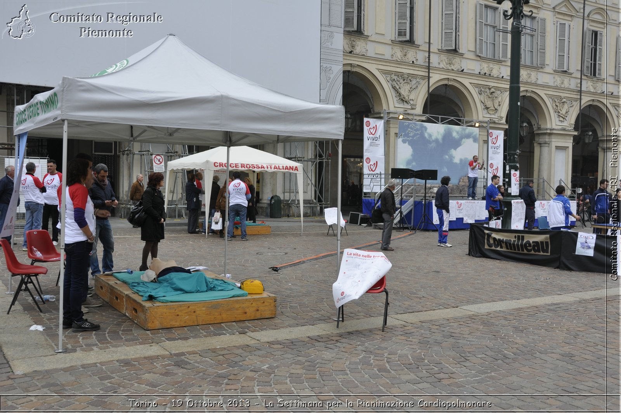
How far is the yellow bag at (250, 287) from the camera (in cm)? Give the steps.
Opposite edges: (240, 286), (263, 287)
Physical span ≈ 29.3 cm
Span in pixels = sqrt((263 - 240)^2 + (287 - 286)^2) = 23 px
Focal length ≈ 550 px
Depth = focal length * physical span / span in pixels = 550 * 29.3 / 23 = 700.7 cm
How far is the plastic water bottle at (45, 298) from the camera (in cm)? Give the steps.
Opposite edges: (35, 297), (55, 298)
Physical span ≈ 27.8 cm
Span in pixels = sqrt((55 - 35)^2 + (298 - 297)^2) = 20 px
Depth = focal length * physical span / span in pixels = 550 * 27.8 / 20 = 764.5 cm
